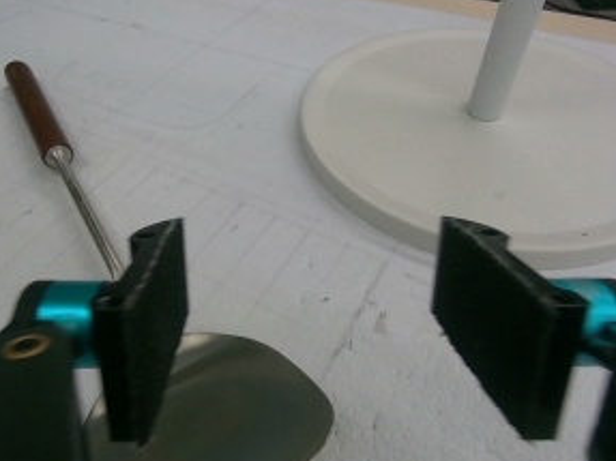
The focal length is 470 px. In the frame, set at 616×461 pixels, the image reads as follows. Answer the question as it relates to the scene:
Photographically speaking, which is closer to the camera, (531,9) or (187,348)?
(187,348)

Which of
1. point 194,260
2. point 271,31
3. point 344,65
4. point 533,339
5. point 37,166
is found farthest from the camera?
point 271,31

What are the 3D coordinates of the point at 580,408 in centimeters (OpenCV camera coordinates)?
(9.5, 6.3, 17.2)

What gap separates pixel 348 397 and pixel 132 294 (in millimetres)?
121

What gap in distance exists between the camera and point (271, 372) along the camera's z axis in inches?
6.87

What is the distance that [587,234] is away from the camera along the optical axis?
8.43 inches

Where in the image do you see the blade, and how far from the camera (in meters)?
(237, 412), 0.164 meters

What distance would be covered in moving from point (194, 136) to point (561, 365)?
0.24m

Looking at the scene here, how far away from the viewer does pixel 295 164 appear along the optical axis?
0.854 feet

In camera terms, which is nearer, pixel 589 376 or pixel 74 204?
pixel 589 376

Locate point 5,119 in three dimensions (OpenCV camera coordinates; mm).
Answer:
(-199, -74, 289)

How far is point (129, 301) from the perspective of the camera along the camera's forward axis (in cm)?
6.9

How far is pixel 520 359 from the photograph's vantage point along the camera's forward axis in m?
0.08

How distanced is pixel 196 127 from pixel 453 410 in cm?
20.8

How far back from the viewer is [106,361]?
0.07 m

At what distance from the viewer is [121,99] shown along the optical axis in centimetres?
30.4

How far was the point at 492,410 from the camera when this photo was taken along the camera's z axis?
17.1 centimetres

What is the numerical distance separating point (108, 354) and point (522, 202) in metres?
0.21
